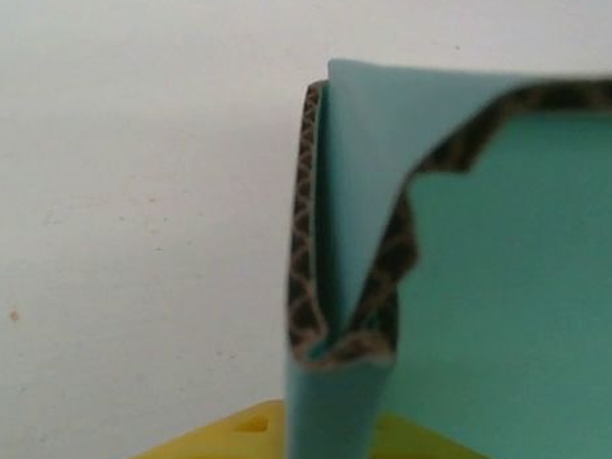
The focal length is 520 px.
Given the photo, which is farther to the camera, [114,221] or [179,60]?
[179,60]

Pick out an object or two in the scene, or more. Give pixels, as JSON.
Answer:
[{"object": "paper box", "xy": [555, 315]}]

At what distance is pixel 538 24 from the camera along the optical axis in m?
0.265

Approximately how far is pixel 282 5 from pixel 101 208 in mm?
132

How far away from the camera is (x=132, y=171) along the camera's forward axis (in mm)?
192

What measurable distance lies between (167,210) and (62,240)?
0.037 metres

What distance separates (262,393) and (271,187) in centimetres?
7.7

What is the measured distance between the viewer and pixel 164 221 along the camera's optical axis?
185 millimetres

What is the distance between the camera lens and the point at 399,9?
25.5cm

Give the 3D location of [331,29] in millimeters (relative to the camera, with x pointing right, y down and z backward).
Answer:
(12, -93, -242)

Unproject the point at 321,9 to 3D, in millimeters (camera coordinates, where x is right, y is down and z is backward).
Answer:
(7, -104, -248)

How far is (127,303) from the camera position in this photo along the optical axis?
0.169 metres

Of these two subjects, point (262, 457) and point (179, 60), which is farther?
point (179, 60)

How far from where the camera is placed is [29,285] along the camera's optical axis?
6.58 inches

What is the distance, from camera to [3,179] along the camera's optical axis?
183 millimetres

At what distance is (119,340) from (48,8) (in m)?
0.156

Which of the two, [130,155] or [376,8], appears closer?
[130,155]

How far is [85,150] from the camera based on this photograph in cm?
19.4
